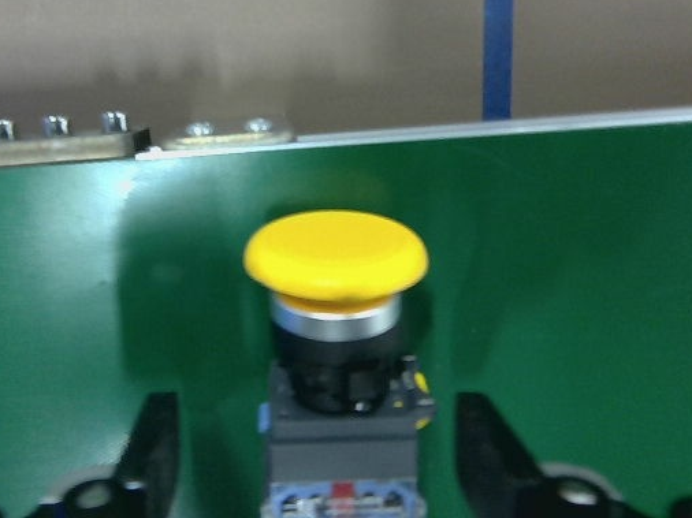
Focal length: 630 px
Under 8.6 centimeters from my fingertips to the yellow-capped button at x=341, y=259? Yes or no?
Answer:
yes
